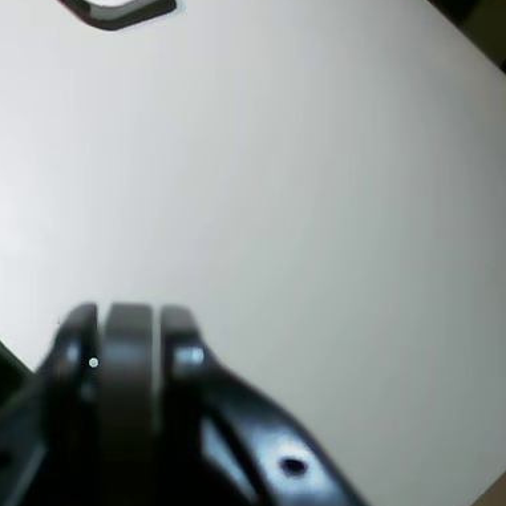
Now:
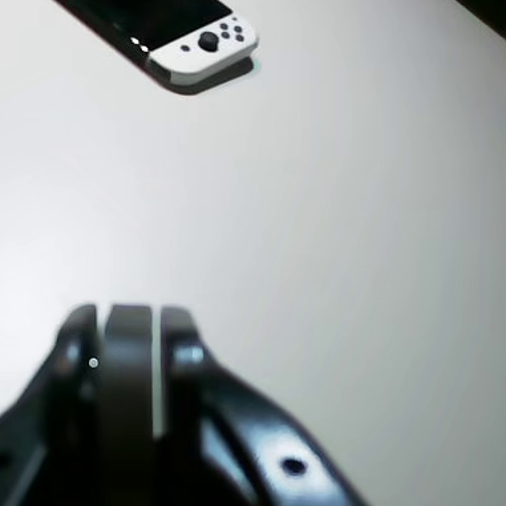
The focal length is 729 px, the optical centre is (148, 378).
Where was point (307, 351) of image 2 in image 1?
[218, 296]
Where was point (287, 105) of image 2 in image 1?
[209, 48]
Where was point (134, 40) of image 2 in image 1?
out of view
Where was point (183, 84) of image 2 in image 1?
[104, 18]
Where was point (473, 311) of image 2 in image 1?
[381, 263]
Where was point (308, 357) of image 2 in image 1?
[219, 303]
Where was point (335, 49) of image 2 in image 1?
out of view
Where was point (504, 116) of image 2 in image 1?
[421, 73]
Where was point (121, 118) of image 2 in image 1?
[36, 50]
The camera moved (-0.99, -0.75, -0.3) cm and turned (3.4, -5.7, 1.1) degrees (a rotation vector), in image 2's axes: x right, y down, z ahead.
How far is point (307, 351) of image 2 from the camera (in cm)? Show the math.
Same point in image 1: (218, 296)
Lens distortion: small
Without the rotation = (218, 296) rotated by (-3.4, 5.7, -1.1) degrees = (290, 337)
Disparity in x = 290 - 307 = -17 px
Pixels from centre = 290 - 148 = 142 px
Depth = (focal length * move right - pixels from centre * move ahead) / disparity = (729 * (-0.99) - 142 * (-0.3)) / (-17) = (-721.71 - (-42.6)) / (-17) = -679.11 / (-17) = 39.9 cm
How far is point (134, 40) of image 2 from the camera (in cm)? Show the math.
Same point in image 1: out of view, so can't triangulate
Estimated depth ~ 49.4 cm
